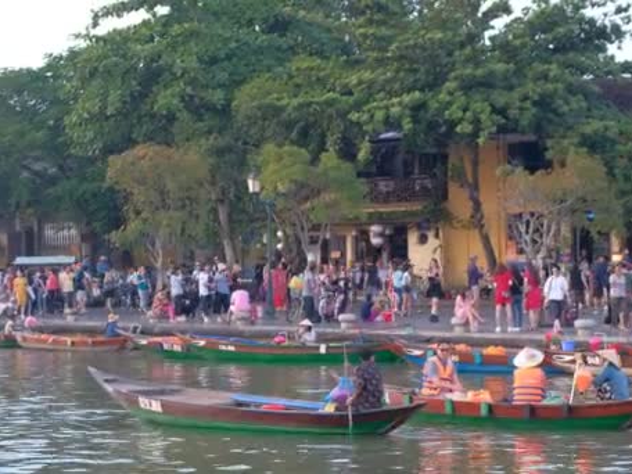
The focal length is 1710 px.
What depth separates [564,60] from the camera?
48.9 meters

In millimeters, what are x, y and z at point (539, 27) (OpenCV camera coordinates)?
(6397, -6001, 48969)

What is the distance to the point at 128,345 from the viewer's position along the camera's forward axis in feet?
139

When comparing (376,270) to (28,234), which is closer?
(376,270)

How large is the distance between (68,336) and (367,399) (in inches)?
820

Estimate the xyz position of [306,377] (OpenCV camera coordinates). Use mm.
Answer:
(-186, 2906, 35375)

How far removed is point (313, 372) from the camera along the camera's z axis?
36.5 meters

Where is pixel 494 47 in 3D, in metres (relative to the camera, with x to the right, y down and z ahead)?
(5.07, -5.38, 48.74)

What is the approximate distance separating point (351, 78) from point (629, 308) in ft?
46.3

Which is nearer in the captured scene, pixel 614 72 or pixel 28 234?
pixel 614 72

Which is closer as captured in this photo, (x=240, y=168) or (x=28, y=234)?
(x=240, y=168)

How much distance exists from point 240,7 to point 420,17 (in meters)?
7.53

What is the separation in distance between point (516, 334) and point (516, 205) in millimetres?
8385

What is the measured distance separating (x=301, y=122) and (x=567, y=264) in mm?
9393

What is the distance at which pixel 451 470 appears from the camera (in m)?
23.1

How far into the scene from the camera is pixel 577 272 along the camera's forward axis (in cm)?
4106

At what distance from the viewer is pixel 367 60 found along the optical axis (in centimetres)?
4998

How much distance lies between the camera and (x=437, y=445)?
82.8ft

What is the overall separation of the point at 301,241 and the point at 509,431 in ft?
79.4

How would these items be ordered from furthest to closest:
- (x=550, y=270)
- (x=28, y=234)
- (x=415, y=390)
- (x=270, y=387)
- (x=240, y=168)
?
(x=28, y=234)
(x=240, y=168)
(x=550, y=270)
(x=270, y=387)
(x=415, y=390)

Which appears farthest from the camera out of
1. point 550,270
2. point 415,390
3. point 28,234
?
point 28,234

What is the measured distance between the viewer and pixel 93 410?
101 ft

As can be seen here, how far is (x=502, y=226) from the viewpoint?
53.6m
